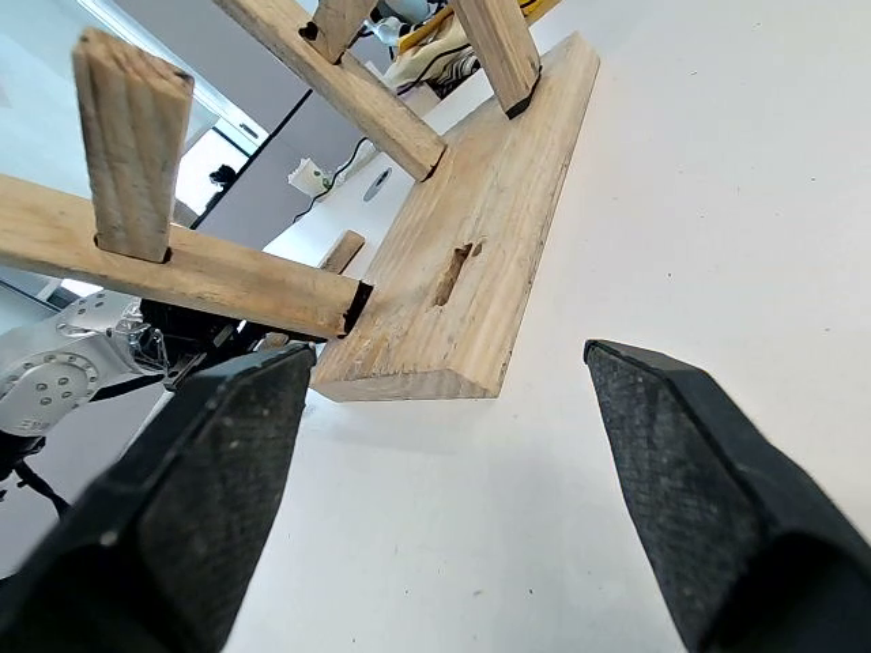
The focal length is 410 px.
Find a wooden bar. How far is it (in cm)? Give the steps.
Position in the image: (346, 85)
Edge pixels: (317, 92), (350, 55)
Span in the image = √((350 - 317)² + (92 - 55)²) = 50 px
Real span ≈ 3.5 cm
Distance = focal length · real span / span in the image = 410 · 3.5 / 50 = 28.7 cm
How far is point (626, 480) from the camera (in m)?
0.084
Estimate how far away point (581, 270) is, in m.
0.170
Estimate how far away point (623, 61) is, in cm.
23.7
